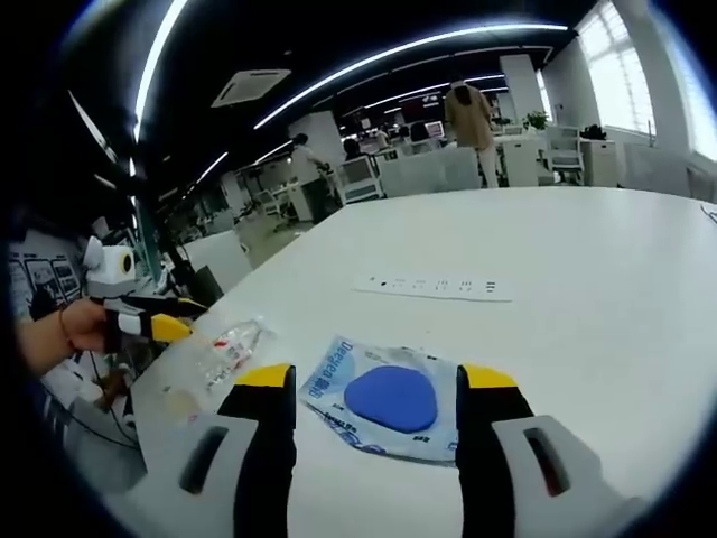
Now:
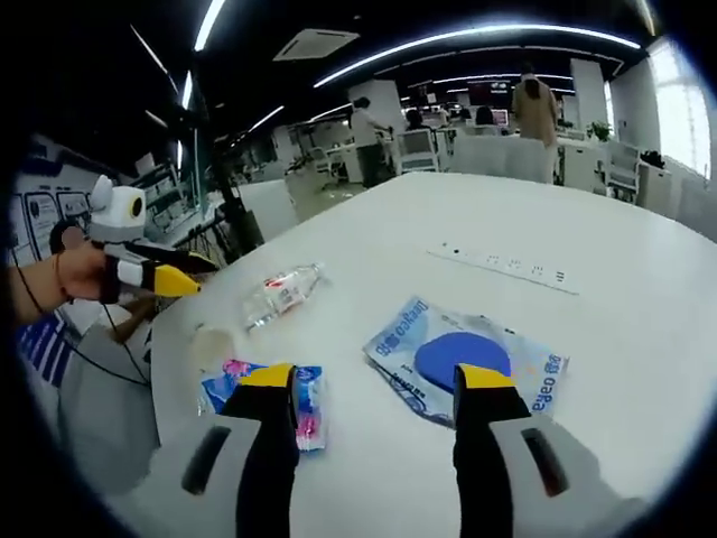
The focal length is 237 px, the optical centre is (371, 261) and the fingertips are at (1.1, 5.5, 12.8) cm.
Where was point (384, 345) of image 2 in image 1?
[316, 388]
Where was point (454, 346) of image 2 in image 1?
[379, 380]
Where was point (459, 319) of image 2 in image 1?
[382, 353]
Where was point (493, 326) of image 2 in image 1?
[415, 355]
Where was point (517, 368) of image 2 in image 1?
[440, 394]
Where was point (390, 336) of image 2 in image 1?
[318, 380]
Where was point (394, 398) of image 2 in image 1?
[331, 434]
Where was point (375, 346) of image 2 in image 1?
[308, 390]
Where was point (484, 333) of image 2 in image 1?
[407, 364]
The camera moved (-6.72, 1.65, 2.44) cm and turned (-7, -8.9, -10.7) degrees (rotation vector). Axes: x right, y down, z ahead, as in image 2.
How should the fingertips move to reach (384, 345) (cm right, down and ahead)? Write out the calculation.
Match in image 1: (316, 388)
Lens distortion: too large to triangulate
Depth ≈ 25.7 cm
Right of the camera ≈ 1.5 cm
Down from the camera ≈ 9.6 cm
Offset = (right, down, depth) - fingertips = (1.5, 9.6, 25.7) - (1.1, 5.5, 12.8) = (0.4, 4.1, 12.9) cm
Is that point where the fingertips would close? no
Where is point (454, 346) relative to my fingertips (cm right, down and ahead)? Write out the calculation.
Match in image 1: (379, 380)
Lens distortion: too large to triangulate
Depth ≈ 23.7 cm
Right of the camera ≈ 9.1 cm
Down from the camera ≈ 9.4 cm
Offset = (right, down, depth) - fingertips = (9.1, 9.4, 23.7) - (1.1, 5.5, 12.8) = (8.0, 3.9, 10.9) cm
Is that point where the fingertips would close? no
